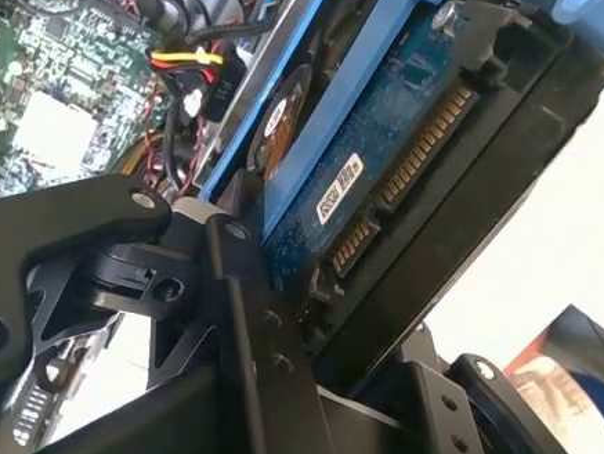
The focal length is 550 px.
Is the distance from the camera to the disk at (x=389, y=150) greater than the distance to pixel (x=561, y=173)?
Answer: no
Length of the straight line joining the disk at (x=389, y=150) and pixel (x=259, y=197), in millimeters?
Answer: 46
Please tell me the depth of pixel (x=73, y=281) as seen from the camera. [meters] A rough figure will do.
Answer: 0.10
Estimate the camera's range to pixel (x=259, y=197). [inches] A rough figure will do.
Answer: 5
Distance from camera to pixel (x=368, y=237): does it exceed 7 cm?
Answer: yes
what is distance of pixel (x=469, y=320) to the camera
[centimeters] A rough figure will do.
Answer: 50
